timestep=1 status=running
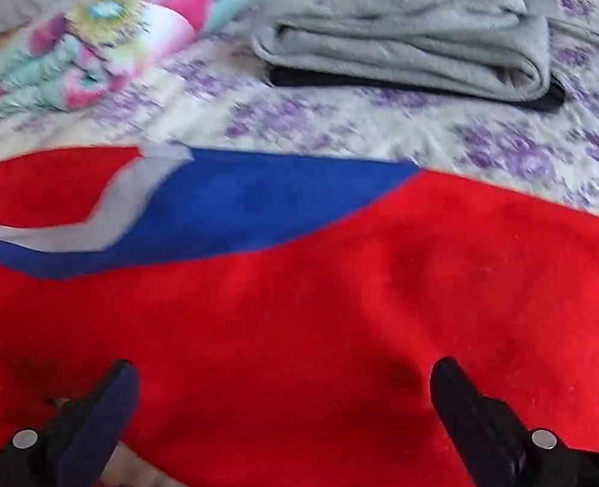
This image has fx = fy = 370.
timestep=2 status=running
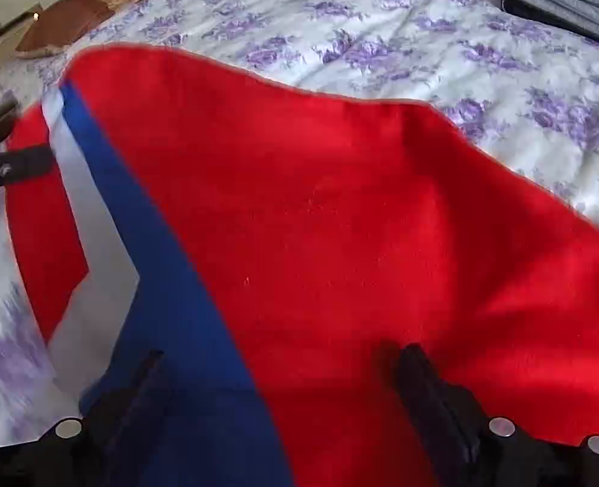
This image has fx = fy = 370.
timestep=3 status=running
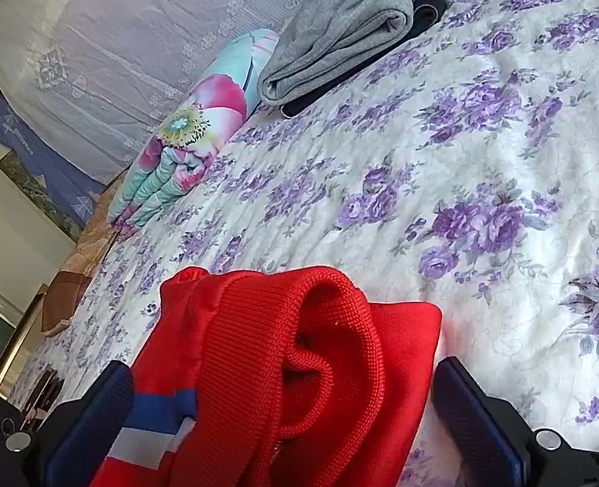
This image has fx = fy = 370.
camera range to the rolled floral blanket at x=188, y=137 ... 54 cm.
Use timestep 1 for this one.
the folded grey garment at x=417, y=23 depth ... 22 cm.
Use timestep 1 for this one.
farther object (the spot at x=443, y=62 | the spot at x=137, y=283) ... The spot at x=443, y=62.
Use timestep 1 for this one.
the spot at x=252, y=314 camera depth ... 14 cm.
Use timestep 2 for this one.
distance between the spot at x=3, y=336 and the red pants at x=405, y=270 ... 19 cm.
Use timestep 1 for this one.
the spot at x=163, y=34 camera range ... 32 cm.
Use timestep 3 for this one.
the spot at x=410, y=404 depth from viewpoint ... 9 cm.
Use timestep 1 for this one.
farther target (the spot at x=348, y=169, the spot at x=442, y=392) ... The spot at x=348, y=169.
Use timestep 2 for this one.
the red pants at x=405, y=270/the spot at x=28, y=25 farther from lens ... The spot at x=28, y=25.
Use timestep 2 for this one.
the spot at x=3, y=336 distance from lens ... 14 cm.
